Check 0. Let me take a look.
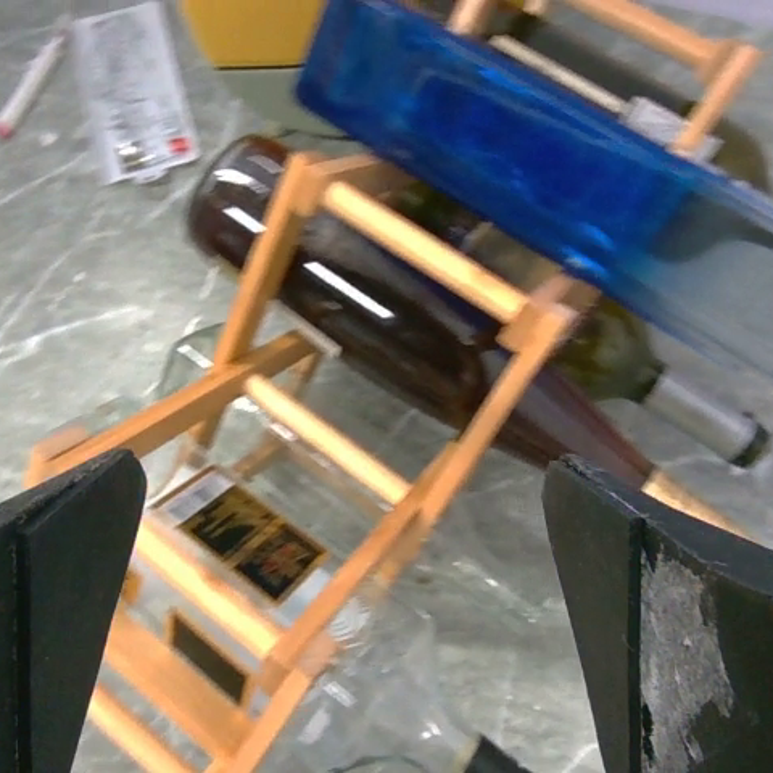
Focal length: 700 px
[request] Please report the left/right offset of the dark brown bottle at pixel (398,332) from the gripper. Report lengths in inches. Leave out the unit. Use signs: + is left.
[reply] -0.8
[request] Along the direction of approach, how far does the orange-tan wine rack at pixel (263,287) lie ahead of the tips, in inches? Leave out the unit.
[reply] 6.1
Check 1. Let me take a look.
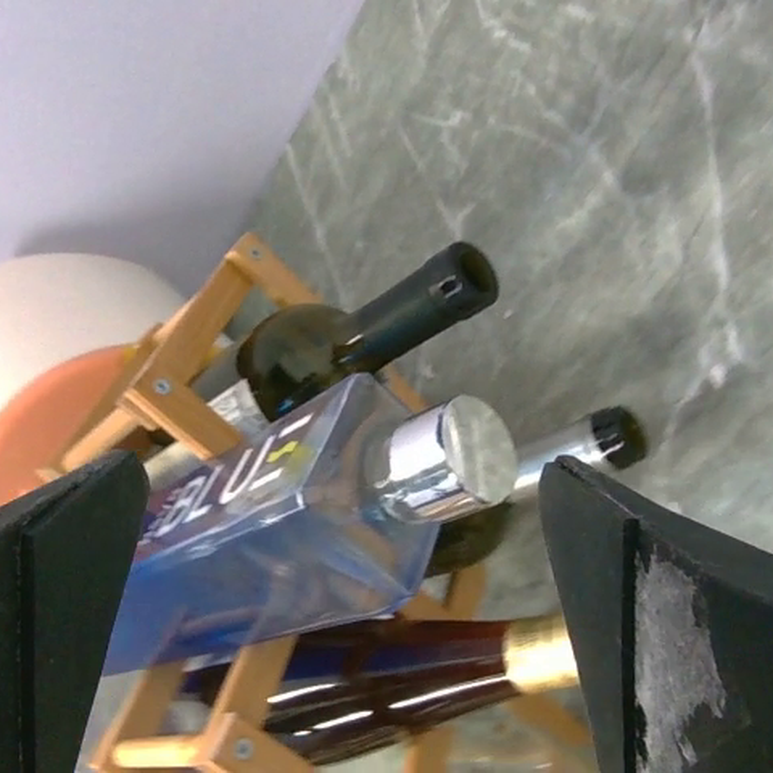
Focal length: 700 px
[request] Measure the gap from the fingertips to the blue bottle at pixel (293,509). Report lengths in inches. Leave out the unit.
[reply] 2.5
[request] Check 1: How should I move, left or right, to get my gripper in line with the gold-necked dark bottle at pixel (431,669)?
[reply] right
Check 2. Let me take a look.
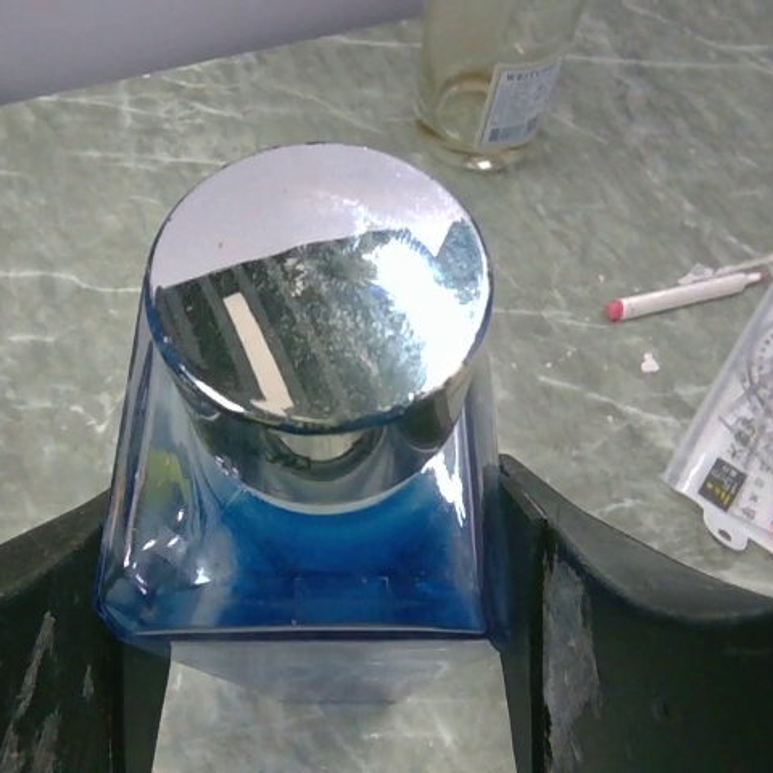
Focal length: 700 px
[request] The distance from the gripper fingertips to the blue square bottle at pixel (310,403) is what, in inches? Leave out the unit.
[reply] 3.1
